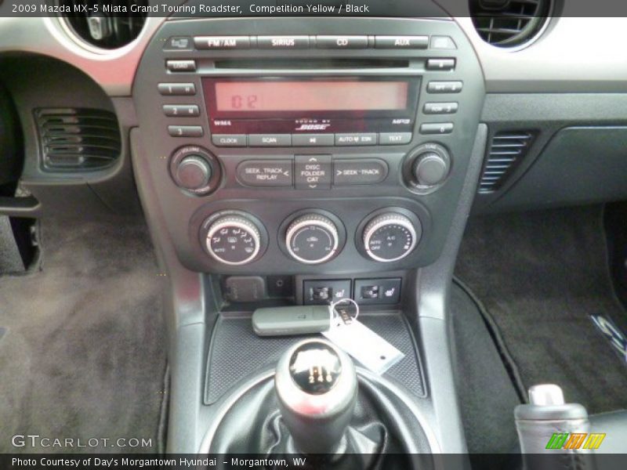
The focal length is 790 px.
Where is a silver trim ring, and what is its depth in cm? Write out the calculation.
Pixel: (383, 223)
Opposite edges: (364, 240), (414, 228)
Apparent size = sqrt((414 - 364)**2 + (240 - 228)**2) = 51 px
Physical size ~ 4.5 cm
Depth = focal length * physical size / apparent size = 790 * 4.5 / 51 = 69.7 cm
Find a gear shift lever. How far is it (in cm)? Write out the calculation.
Pixel: (316, 395)
Opposite edges: (313, 339), (319, 453)
Apparent size = sqrt((319 - 313)**2 + (453 - 339)**2) = 114 px
Physical size ~ 7.9 cm
Depth = focal length * physical size / apparent size = 790 * 7.9 / 114 = 54.7 cm
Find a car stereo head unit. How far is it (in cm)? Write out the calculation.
Pixel: (310, 104)
Opposite edges: (207, 104), (417, 104)
Apparent size = 417 - 207 = 210 px
Physical size ~ 16.8 cm
Depth = focal length * physical size / apparent size = 790 * 16.8 / 210 = 63.2 cm
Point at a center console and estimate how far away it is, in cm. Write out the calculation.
Pixel: (306, 177)
Opposite edges: (174, 446), (381, 20)
Apparent size = sqrt((381 - 174)**2 + (446 - 20)**2) = 474 px
Physical size ~ 39.2 cm
Depth = focal length * physical size / apparent size = 790 * 39.2 / 474 = 65.3 cm
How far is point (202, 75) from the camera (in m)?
0.615
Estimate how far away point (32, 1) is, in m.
0.631
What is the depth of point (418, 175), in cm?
65.7
